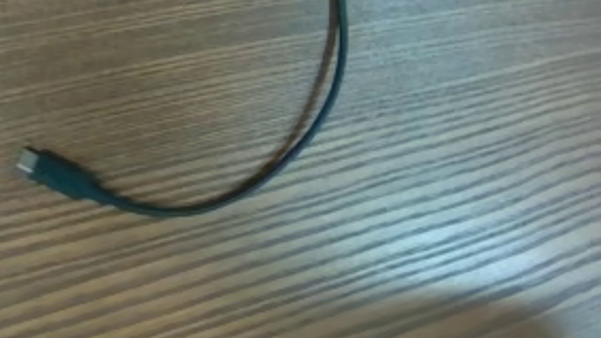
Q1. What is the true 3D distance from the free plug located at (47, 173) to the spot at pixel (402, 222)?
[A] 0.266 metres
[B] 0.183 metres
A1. [B] 0.183 metres

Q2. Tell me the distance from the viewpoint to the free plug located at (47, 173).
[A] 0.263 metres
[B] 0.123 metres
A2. [A] 0.263 metres

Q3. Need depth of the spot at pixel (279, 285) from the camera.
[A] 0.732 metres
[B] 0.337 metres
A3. [B] 0.337 metres

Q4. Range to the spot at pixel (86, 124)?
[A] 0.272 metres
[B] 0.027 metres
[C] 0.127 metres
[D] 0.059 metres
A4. [A] 0.272 metres

